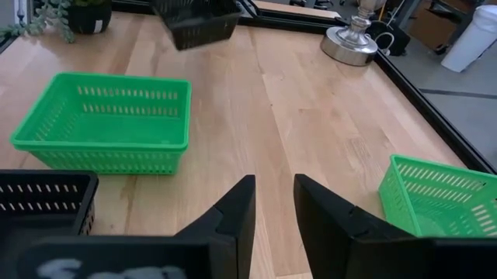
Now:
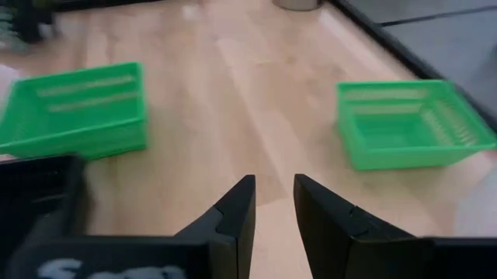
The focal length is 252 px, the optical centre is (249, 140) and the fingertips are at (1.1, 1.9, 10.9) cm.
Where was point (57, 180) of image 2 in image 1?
[73, 197]
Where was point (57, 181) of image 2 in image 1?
[73, 198]
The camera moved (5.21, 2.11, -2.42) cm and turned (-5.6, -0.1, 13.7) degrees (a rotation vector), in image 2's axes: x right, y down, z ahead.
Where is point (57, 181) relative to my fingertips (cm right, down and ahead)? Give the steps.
Match in image 1: (73, 198)
Lens distortion: small
Without the rotation = (73, 198) rotated by (5.6, 0.1, -13.7) degrees = (93, 211)
Parallax in x = 93 - 57 = 36 px
Pixels from centre = 93 - 249 = -156 px
Depth = (focal length * move right - pixels from centre * move ahead) / parallax = (252 * 5.21 - (-156) * (-2.42)) / 36 = (1312.92 - 377.52) / 36 = 935.4 / 36 = 26.0 cm
Right of the camera ≈ -20.1 cm
Down from the camera ≈ 4.3 cm
Offset = (right, down, depth) - fingertips = (-20.1, 4.3, 26.0) - (1.1, 1.9, 10.9) = (-21.2, 2.4, 15.1) cm
Between the fingers? no
